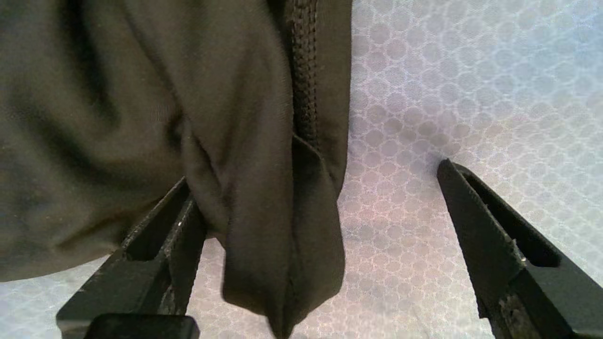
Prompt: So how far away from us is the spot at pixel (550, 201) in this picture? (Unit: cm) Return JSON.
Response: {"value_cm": 13}

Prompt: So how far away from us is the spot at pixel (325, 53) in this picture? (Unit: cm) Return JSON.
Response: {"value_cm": 9}

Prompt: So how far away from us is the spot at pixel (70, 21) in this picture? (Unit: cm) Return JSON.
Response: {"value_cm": 9}

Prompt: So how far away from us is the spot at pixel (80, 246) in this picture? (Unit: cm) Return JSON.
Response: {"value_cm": 11}

